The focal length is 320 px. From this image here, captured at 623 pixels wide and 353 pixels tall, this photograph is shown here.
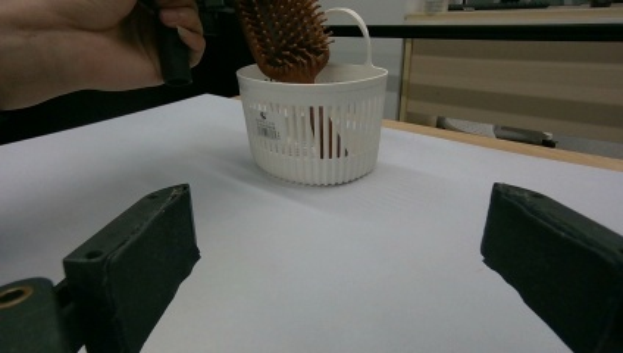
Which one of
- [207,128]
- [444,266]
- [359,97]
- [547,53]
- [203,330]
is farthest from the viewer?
[547,53]

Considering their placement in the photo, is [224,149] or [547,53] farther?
[547,53]

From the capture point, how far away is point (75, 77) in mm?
225

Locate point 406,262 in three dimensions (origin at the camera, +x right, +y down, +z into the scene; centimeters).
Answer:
(6.6, 5.9, 21.9)

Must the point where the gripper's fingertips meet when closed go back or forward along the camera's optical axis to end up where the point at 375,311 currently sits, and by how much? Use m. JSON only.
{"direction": "forward", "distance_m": 0.072}

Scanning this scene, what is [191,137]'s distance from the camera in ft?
1.495

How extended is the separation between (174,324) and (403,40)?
1.448 m

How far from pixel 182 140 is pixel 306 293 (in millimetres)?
326

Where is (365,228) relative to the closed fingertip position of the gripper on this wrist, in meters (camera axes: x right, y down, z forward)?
(0.035, 0.036, 0.143)

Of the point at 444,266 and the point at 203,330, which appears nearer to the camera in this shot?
the point at 203,330

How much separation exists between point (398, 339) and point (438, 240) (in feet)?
0.309

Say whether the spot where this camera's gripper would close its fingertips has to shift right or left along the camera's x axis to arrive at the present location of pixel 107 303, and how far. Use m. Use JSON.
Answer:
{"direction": "left", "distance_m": 0.046}

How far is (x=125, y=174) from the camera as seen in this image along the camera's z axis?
356mm

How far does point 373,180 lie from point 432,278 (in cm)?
13.7

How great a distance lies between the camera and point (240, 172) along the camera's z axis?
1.148ft

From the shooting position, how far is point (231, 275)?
0.701ft

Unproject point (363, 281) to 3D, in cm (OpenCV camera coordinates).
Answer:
(3.4, 6.8, 20.5)

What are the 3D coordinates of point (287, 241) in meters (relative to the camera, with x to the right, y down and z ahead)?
(-0.018, 0.050, 0.244)

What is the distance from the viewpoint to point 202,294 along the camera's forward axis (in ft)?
0.656

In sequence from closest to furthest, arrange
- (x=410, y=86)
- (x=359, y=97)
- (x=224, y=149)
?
(x=359, y=97) < (x=224, y=149) < (x=410, y=86)

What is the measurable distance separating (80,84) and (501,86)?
55.00 inches

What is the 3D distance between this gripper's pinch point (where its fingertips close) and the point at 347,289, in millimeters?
110

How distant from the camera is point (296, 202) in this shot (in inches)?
11.55

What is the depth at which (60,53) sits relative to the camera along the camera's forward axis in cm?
21.3

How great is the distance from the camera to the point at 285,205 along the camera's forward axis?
29.1 centimetres

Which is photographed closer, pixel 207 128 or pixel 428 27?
pixel 207 128

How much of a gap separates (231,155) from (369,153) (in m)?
0.173
